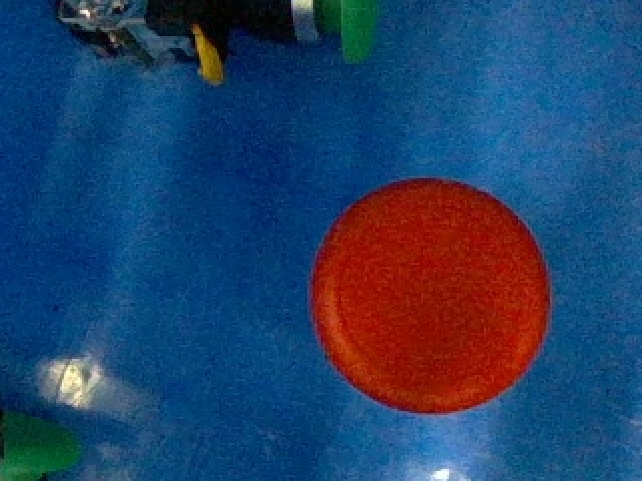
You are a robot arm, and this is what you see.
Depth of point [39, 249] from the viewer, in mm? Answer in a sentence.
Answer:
Relative to the camera, point [39, 249] sits at a depth of 217 mm.
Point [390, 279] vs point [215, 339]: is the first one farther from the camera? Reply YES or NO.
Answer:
NO
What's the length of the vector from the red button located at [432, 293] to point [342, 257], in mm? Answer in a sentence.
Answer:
The actual distance between the red button located at [432, 293] and point [342, 257] is close to 15 mm.
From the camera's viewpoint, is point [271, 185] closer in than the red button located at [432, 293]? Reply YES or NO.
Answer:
NO
